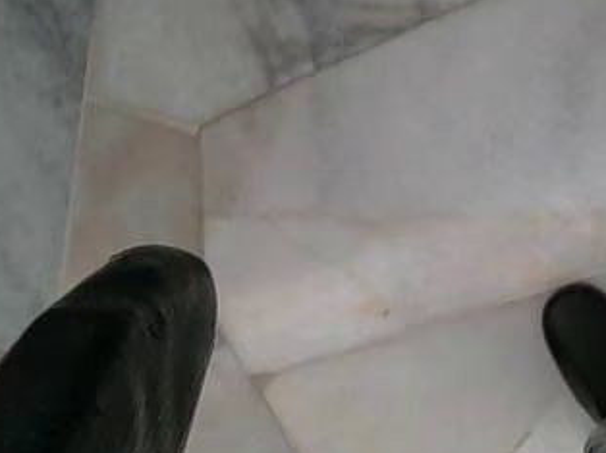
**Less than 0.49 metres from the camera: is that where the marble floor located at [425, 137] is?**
No

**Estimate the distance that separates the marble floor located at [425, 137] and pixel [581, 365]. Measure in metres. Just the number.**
0.22

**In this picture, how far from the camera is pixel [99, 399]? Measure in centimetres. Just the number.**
7

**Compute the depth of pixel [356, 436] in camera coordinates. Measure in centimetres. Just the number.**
69

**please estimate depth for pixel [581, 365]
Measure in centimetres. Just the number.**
58

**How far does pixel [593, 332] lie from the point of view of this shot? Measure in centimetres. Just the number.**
59

